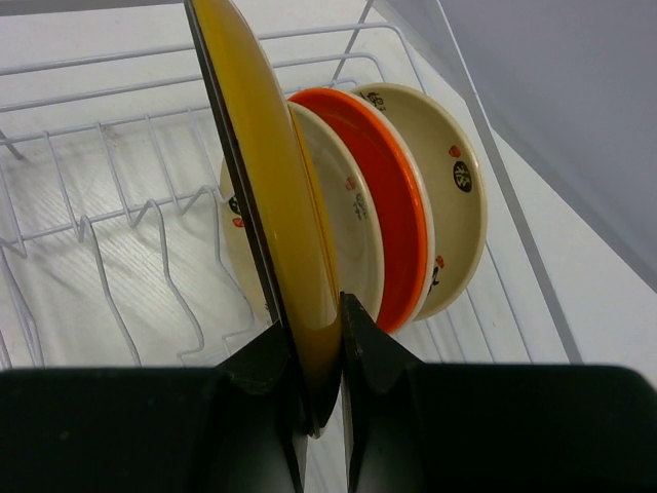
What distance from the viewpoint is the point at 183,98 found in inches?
12.07

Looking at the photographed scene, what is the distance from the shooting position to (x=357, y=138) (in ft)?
0.639

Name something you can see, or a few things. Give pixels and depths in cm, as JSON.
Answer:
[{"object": "yellow underside", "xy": [262, 154], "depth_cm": 8.2}]

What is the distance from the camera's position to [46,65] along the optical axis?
0.815 feet

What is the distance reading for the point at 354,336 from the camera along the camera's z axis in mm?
98

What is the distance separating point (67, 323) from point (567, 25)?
1.442 ft

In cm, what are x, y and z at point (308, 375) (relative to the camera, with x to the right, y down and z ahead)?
(-0.4, 3.1, 9.5)

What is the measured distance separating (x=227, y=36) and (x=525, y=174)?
1.306 feet

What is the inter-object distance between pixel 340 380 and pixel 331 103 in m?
0.146

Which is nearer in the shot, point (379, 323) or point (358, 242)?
point (358, 242)

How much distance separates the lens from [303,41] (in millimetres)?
350

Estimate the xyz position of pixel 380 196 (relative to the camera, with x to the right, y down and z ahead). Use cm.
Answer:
(2.6, -2.2, 18.7)

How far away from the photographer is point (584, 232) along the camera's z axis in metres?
0.423

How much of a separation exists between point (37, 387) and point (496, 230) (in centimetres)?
39.9

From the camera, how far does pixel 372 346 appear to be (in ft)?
0.300

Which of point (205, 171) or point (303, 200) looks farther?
point (205, 171)

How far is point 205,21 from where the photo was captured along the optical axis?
8.2cm

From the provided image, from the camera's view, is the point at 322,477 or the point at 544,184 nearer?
the point at 322,477
